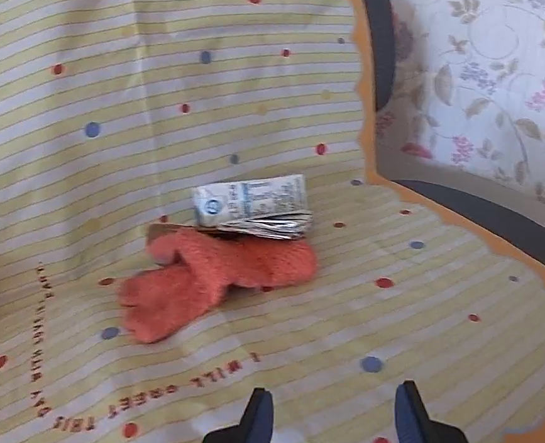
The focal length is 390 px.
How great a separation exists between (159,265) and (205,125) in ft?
0.515

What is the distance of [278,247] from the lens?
31.6 centimetres

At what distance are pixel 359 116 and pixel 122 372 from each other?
424 millimetres

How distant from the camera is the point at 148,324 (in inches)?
10.28

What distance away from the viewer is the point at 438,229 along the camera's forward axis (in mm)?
388

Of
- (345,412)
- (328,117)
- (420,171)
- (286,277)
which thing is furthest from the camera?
(420,171)

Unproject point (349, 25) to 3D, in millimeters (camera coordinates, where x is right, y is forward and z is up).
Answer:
(89, 462, 264)

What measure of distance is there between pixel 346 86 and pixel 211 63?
0.599ft

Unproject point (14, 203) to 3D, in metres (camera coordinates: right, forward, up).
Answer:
(-0.253, 0.319, 0.032)

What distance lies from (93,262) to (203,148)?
16.5 centimetres

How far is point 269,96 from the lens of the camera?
44.1 centimetres

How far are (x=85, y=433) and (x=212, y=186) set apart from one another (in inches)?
9.69

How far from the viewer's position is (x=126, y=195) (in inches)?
15.15

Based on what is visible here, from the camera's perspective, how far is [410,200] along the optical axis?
45.7 cm

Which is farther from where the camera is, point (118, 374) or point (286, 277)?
point (286, 277)

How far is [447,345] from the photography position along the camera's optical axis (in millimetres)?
241

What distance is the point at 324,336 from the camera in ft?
0.831

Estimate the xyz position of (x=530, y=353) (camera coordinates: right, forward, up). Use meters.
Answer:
(0.188, 0.225, -0.089)

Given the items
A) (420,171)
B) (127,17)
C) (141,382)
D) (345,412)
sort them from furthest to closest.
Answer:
1. (420,171)
2. (127,17)
3. (141,382)
4. (345,412)

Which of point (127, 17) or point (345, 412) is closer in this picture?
point (345, 412)

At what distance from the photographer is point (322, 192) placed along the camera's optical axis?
49.5 cm

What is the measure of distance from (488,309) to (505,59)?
0.531 m

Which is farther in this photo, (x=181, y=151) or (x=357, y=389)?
(x=181, y=151)
